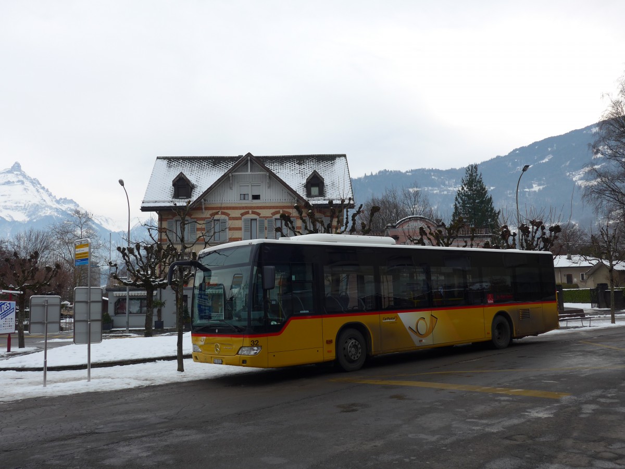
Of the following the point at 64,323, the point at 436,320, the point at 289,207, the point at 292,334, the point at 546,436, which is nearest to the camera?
the point at 546,436

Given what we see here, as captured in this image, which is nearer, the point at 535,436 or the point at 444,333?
the point at 535,436

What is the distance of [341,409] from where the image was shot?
352 inches

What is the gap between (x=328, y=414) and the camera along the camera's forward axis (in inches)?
341

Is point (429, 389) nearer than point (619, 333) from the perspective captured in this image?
Yes

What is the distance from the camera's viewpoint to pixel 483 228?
6419 cm

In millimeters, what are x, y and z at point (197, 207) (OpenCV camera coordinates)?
(-8819, -2100, 44656)

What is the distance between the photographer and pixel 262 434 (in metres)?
7.48

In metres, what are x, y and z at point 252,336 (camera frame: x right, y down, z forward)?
(-1.24, 2.11, 12.06)

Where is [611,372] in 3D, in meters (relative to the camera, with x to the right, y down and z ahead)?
(6.03, 2.77, 11.71)

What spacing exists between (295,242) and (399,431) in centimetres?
654

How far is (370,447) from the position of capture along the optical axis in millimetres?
6617

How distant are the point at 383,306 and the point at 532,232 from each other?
2707cm

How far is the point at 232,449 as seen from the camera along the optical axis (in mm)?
6730

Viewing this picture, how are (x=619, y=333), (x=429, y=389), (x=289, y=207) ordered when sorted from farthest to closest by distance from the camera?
(x=289, y=207) > (x=619, y=333) > (x=429, y=389)

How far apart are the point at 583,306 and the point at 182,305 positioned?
4613 cm

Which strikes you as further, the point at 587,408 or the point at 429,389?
the point at 429,389

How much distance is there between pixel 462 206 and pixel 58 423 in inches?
2893

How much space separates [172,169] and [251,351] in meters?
37.9

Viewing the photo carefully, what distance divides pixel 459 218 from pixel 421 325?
15.8 meters

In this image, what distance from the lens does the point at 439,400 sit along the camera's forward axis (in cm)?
930

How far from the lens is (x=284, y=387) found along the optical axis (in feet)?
39.2

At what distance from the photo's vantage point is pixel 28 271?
26141mm
